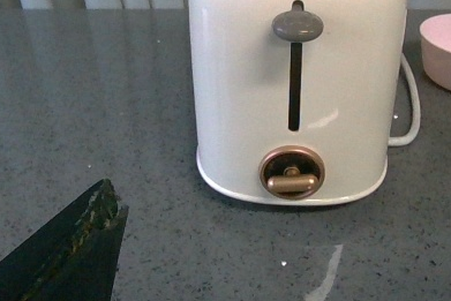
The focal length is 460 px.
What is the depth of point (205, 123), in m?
0.275
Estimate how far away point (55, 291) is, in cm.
7.3
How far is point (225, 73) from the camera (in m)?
0.248
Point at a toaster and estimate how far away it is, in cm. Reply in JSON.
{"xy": [298, 25], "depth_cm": 20.5}
